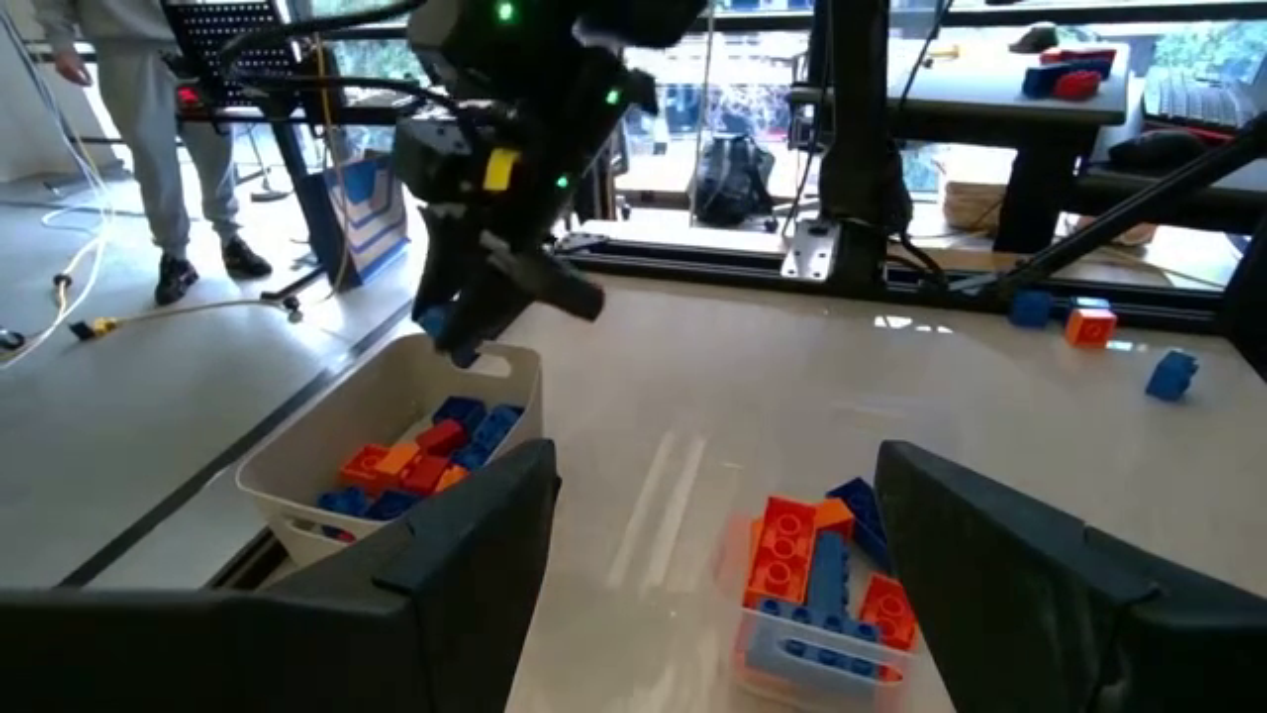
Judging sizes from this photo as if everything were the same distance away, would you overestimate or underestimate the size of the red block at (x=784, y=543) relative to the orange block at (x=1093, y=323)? overestimate
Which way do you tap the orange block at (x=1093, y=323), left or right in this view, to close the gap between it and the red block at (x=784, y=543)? left
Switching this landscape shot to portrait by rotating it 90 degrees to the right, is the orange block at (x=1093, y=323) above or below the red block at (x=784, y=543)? below
